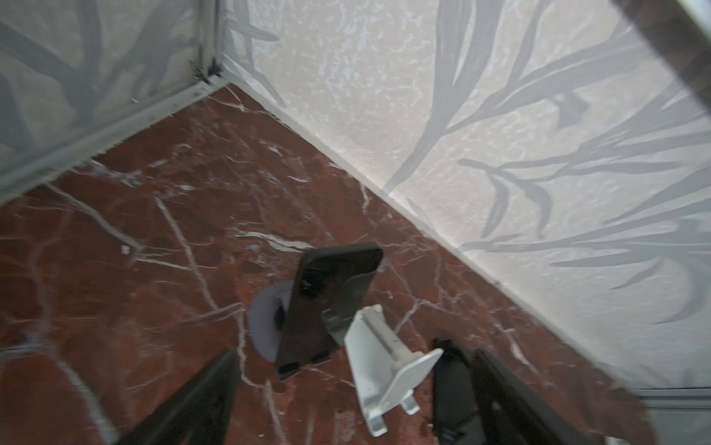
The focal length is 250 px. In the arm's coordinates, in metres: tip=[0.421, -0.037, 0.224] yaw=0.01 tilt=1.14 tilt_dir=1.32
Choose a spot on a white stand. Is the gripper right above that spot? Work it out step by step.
White stand: pixel (393, 368)
Going straight down, the gripper lands at: (248, 393)
Error right in the picture ≈ 0.119 m
Error up in the picture ≈ 0.017 m
Picture right, in the arm's axes = (cos(yaw), sin(yaw)) = (cos(0.01), sin(0.01)) = (1.000, 0.010)
Picture up, in the arm's axes = (-sin(yaw), cos(yaw)) = (-0.010, 1.000)
Move = error right · picture right + error up · picture up = 0.119 · (1.000, 0.010) + 0.017 · (-0.010, 1.000) = (0.119, 0.018) m
Target = tip + move = (0.421, -0.037) + (0.119, 0.018) = (0.540, -0.019) m
Length of the move = √(0.119² + 0.018²) = 0.120 m
Lined up (within 0.02 m)? 0.120 ≥ 0.02, so no
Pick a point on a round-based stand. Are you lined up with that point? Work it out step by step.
Round-based stand: pixel (270, 303)
Going straight down, the gripper lands at: (248, 393)
Error right in the picture ≈ 0.007 m
Error up in the picture ≈ 0.082 m
Picture right, in the arm's axes = (cos(yaw), sin(yaw)) = (cos(0.01), sin(0.01)) = (1.000, 0.010)
Picture up, in the arm's axes = (-sin(yaw), cos(yaw)) = (-0.010, 1.000)
Move = error right · picture right + error up · picture up = 0.007 · (1.000, 0.010) + 0.082 · (-0.010, 1.000) = (0.006, 0.082) m
Target = tip + move = (0.421, -0.037) + (0.006, 0.082) = (0.427, 0.045) m
Length of the move = √(0.006² + 0.082²) = 0.082 m
Lined up (within 0.02 m)? 0.082 ≥ 0.02, so no
